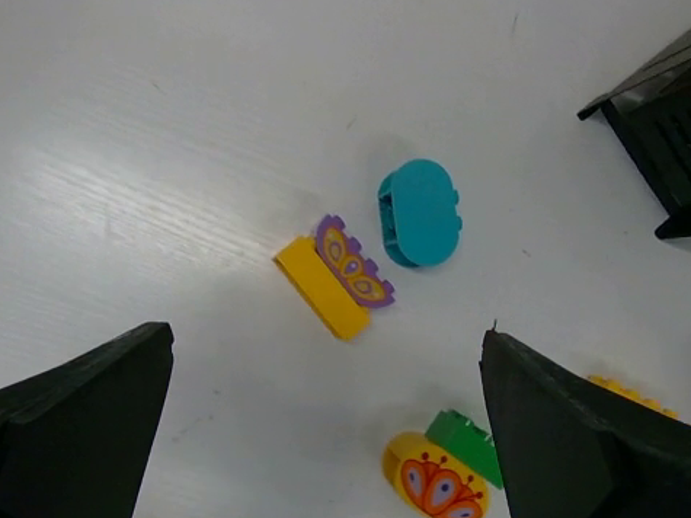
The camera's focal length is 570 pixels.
<question>From this vantage point, how far off is the surface at (402,31) in centimetres? Just the number.</question>
<answer>37</answer>
<question>Report the depth value at the surface at (438,307). [centimetres] Just the number.</question>
<answer>37</answer>
<question>How much farther from the camera is the surface at (377,258) than the surface at (93,451) in centimetres? Just the number.</question>
<answer>26</answer>
<question>What's the distance to the surface at (117,280) from the camera position in centimetres? Just the number.</question>
<answer>33</answer>
